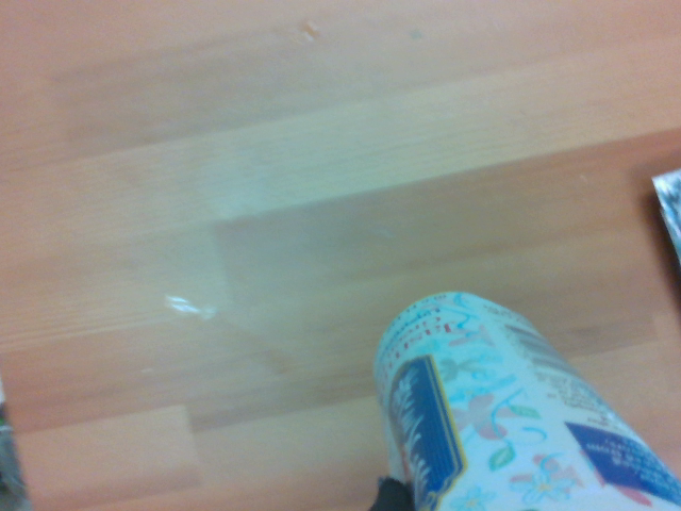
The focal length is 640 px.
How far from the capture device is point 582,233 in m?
0.334

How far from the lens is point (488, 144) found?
0.332 metres

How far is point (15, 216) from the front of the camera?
13.19 inches

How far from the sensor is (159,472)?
341 mm

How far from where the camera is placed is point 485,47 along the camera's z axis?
1.079 feet

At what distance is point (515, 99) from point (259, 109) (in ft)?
0.429

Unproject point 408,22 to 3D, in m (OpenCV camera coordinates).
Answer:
(0.033, -0.115, 0.329)

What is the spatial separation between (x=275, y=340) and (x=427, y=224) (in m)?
0.100

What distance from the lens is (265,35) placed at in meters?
0.329

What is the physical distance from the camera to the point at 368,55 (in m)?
0.329

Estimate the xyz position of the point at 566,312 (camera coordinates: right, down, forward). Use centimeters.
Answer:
(11.6, 3.3, 33.6)

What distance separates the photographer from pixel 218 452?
1.119 feet

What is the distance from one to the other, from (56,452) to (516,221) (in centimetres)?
26.8

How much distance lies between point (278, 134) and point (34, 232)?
135mm

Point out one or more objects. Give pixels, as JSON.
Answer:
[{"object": "can", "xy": [500, 427]}]
